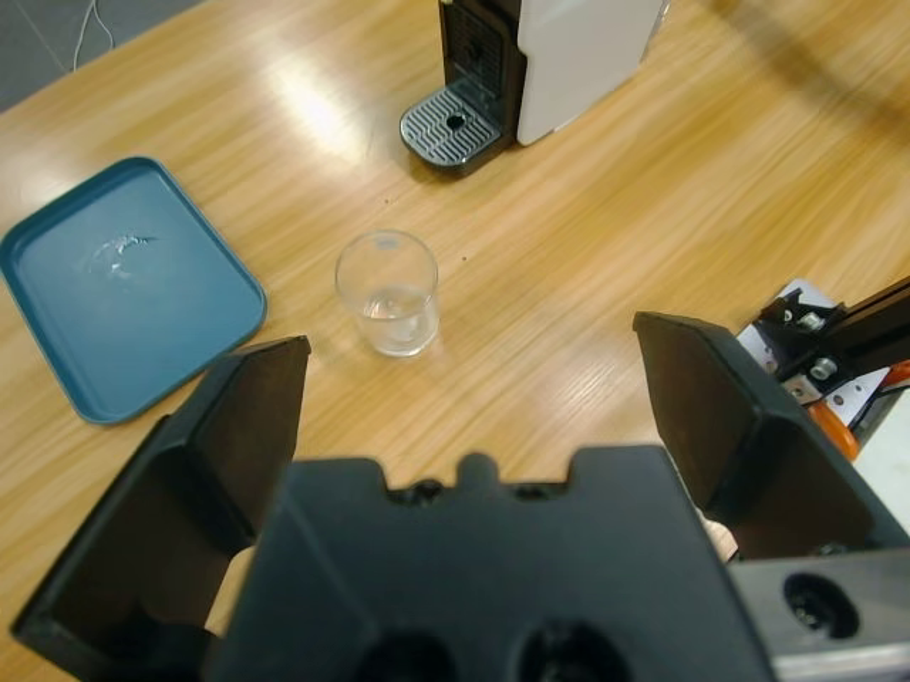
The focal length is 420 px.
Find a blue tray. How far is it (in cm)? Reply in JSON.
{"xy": [128, 287], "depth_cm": 37.4}
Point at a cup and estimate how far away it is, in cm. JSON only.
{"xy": [387, 273], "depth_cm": 35.2}
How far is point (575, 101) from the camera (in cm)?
42.7
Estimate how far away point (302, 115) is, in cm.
44.0
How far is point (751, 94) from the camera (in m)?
0.468
